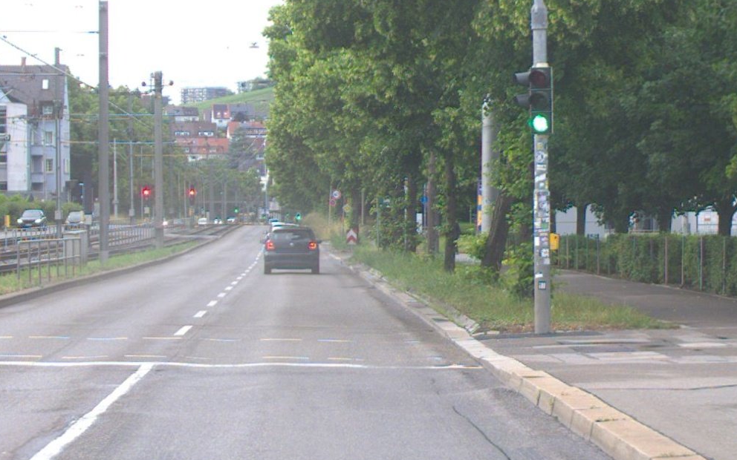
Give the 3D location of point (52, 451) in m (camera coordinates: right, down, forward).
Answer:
(-1.96, 1.37, 15.79)

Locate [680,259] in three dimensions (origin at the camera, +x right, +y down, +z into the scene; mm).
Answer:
(7454, 687, 60945)

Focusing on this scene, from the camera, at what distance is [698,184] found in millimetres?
57059

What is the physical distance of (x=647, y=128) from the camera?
5980 cm

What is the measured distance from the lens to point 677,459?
45.0 ft

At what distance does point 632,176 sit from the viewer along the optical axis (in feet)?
196

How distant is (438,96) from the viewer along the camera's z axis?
59025mm

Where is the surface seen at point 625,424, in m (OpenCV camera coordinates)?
(1.64, 1.23, 16.26)

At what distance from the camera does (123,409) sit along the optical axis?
774 inches

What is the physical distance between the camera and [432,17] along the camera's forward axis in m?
41.8

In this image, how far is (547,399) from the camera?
2035 centimetres

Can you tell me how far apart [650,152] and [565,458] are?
43606 mm

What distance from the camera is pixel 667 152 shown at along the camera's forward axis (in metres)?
60.0

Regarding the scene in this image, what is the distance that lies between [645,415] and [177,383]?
6715 mm
